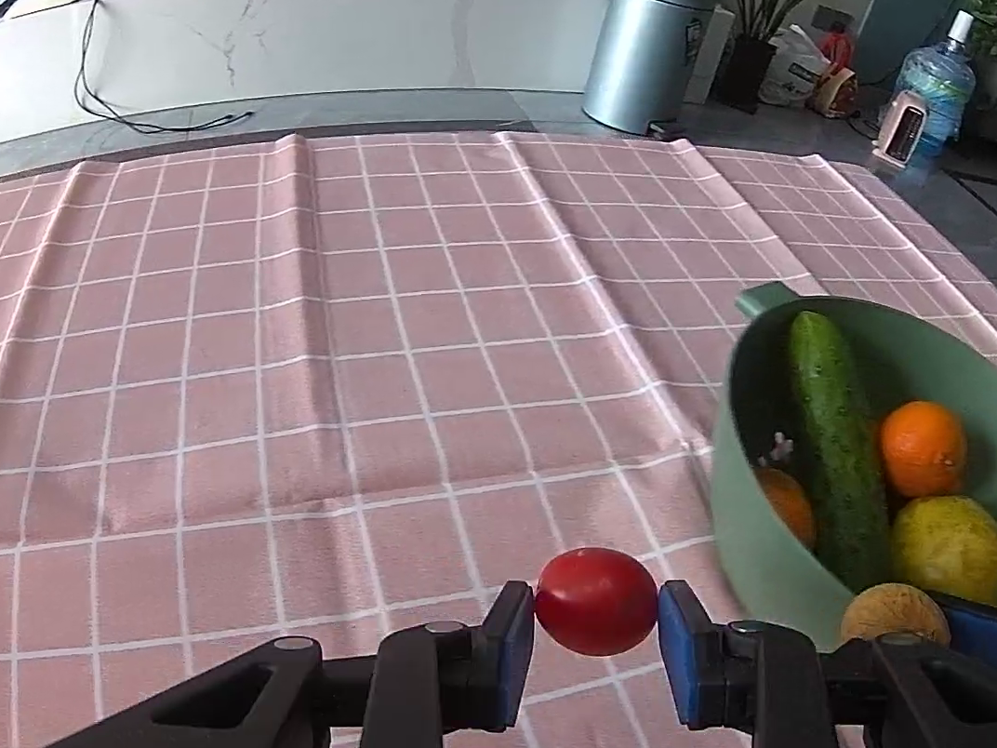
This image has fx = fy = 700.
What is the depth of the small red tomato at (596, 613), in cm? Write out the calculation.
True size ≈ 2.5 cm
Endpoints: (596, 547), (596, 657)
Size in pixels = 657 - 547 = 110 px
Distance = focal length × true size / size in pixels = 700 × 2.5 / 110 = 15.9 cm
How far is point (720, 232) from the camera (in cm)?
50.1
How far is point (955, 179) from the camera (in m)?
2.16
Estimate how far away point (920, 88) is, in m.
2.04
